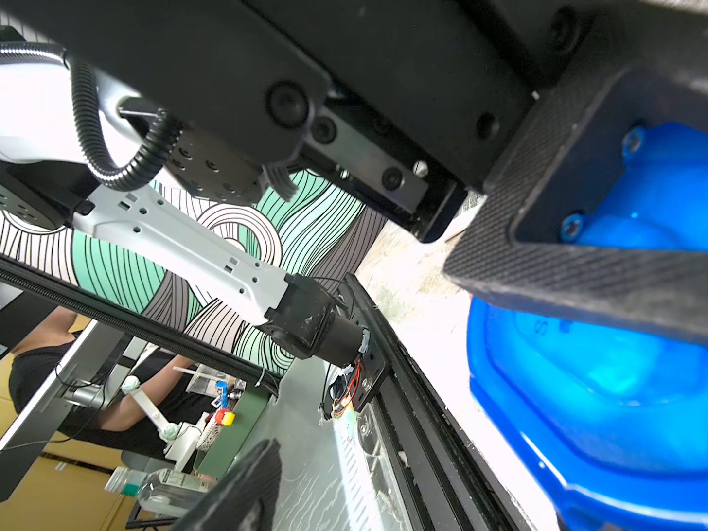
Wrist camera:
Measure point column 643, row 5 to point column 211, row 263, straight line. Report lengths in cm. 39 centimeters or so.
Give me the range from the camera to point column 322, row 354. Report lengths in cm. The camera is 46 centimeters from point column 322, row 354.
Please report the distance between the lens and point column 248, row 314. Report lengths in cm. Looks like 41 centimeters.
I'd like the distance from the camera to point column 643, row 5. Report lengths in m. 0.06 meters from the camera.
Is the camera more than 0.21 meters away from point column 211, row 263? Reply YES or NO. YES
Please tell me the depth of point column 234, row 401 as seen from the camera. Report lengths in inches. 33 inches from the camera.
